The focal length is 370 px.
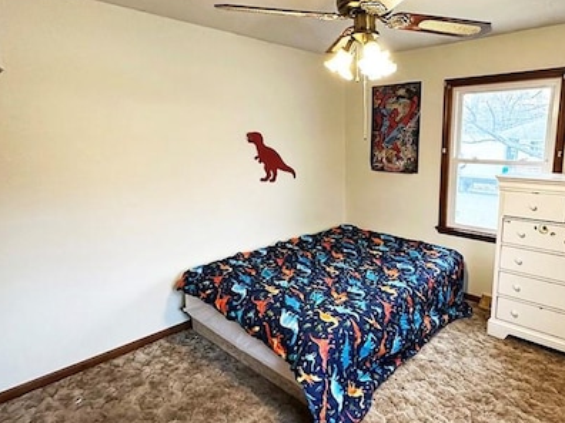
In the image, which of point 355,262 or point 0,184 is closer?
point 0,184

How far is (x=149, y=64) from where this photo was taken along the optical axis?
2753mm

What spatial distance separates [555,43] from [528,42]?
0.63 feet

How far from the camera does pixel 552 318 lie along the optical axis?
220cm

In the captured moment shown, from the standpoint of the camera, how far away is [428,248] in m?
3.10

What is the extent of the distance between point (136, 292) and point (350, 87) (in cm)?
281

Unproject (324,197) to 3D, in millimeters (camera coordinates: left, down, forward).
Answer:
(-495, -154, 3969)

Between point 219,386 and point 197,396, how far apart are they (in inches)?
5.0

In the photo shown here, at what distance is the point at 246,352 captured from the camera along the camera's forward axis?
244 cm

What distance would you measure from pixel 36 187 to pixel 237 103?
4.88ft

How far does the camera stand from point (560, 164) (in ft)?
8.01

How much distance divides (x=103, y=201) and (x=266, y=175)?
1.31 m

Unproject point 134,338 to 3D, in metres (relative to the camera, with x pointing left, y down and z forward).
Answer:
(1.00, 0.91, 2.89)

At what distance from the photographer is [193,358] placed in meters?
2.70

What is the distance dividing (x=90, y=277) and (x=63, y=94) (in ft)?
3.75

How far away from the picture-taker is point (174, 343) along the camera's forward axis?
291 centimetres

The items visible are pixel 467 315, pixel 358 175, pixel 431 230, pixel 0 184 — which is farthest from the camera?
pixel 358 175

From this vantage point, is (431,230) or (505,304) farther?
(431,230)

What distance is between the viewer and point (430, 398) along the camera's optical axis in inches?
78.8

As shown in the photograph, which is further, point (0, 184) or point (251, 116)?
point (251, 116)

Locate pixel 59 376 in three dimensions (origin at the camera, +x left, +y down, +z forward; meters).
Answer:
(1.34, 1.03, 2.61)

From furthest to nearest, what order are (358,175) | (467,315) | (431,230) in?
(358,175), (431,230), (467,315)

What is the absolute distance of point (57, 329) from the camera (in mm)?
2606
